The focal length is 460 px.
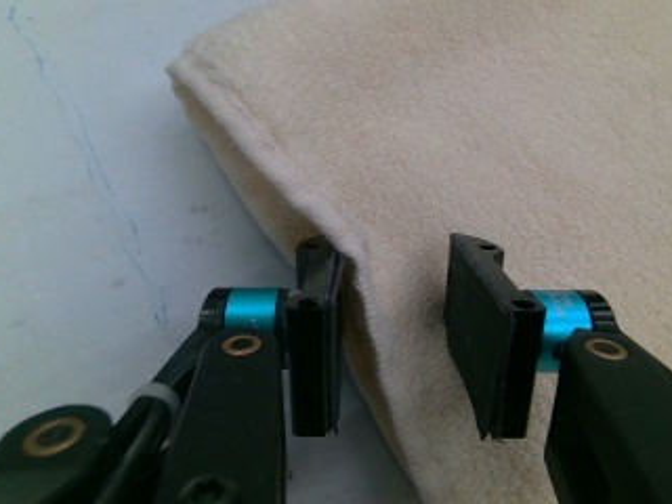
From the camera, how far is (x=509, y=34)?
0.15 meters

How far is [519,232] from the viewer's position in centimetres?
11.0

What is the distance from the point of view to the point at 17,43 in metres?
0.14

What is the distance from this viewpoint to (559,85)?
15.0cm

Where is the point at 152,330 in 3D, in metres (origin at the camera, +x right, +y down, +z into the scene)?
(-0.041, 0.018, 0.104)

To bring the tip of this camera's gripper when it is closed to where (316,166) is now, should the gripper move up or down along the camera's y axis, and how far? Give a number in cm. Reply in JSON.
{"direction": "up", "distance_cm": 2.7}

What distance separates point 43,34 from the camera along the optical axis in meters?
0.14

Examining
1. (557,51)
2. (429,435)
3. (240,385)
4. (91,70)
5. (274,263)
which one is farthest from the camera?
(557,51)

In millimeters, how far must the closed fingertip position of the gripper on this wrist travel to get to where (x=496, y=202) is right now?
34

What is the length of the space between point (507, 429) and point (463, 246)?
0.111ft

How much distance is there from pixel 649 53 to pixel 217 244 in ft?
0.56

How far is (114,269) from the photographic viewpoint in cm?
10.9

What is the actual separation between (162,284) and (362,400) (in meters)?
0.06

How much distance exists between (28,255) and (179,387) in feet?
0.22

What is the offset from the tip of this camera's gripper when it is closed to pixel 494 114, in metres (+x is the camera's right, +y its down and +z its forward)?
(0.036, -0.050, 0.026)

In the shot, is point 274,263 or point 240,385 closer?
point 240,385

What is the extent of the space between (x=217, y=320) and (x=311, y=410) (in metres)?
0.02

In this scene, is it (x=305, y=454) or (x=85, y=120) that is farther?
(x=85, y=120)

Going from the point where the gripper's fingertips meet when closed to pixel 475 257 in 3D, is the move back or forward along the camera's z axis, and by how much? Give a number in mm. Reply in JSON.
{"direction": "back", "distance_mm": 29}

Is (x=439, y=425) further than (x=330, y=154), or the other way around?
(x=330, y=154)

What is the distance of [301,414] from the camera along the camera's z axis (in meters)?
0.07

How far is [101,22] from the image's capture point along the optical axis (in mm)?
144

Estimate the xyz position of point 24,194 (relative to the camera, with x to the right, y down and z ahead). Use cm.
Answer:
(-7.7, -1.4, 11.5)

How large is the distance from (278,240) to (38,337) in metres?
0.06

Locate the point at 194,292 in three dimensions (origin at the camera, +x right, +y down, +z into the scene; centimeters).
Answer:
(-3.3, 1.0, 10.9)

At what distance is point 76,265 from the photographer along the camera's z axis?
10.9 cm

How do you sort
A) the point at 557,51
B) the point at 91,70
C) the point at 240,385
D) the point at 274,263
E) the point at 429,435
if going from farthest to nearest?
1. the point at 557,51
2. the point at 91,70
3. the point at 274,263
4. the point at 429,435
5. the point at 240,385
